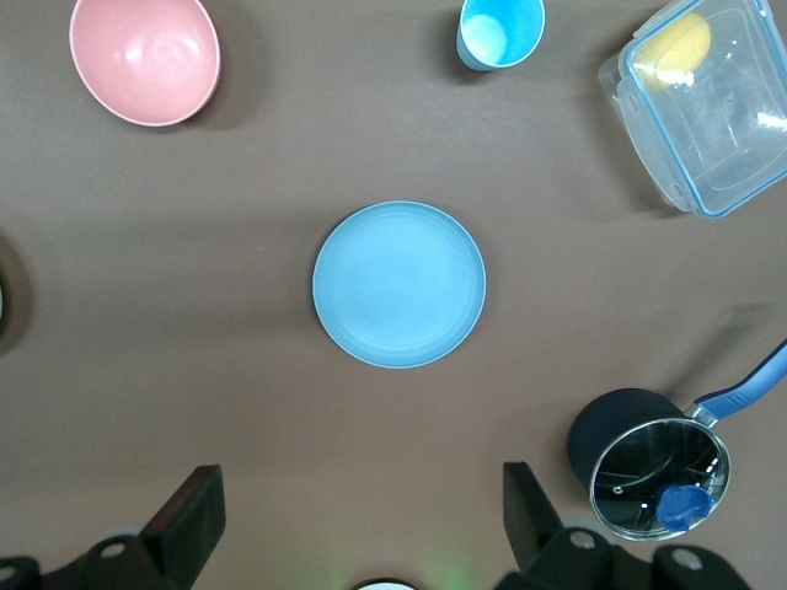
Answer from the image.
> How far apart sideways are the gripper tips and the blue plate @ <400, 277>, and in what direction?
right by 0.02 m
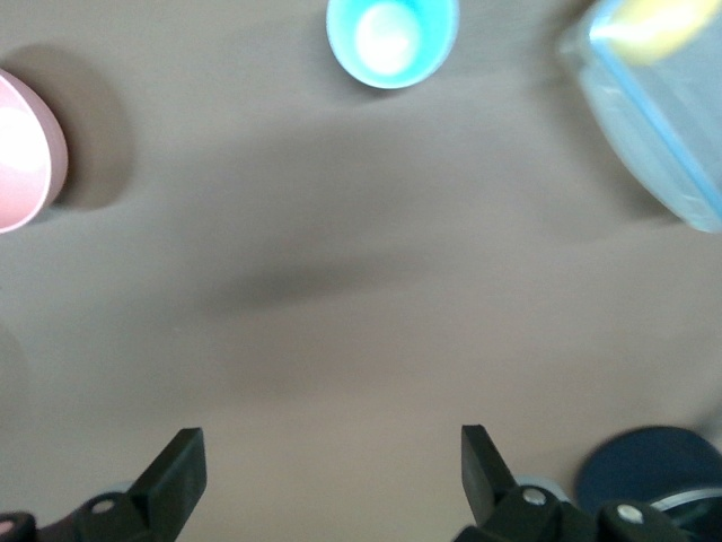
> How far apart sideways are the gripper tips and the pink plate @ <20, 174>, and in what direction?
left by 0.29 m
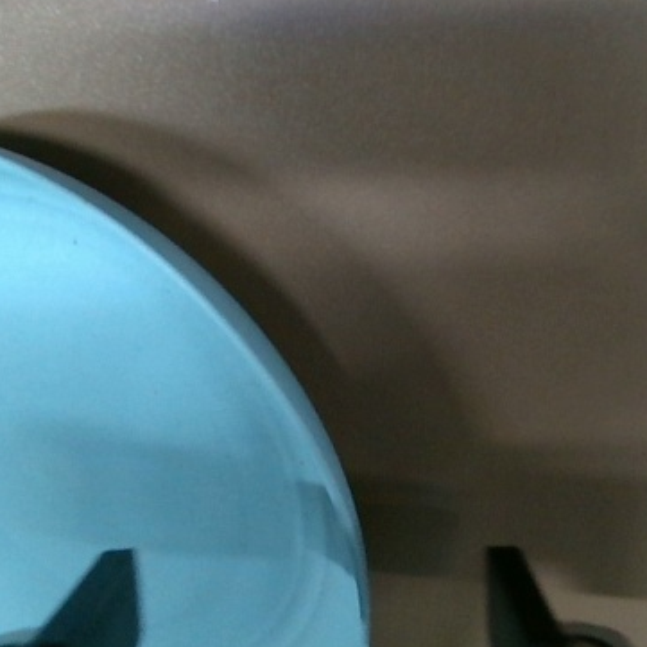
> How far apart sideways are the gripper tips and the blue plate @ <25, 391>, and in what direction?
left by 0.08 m
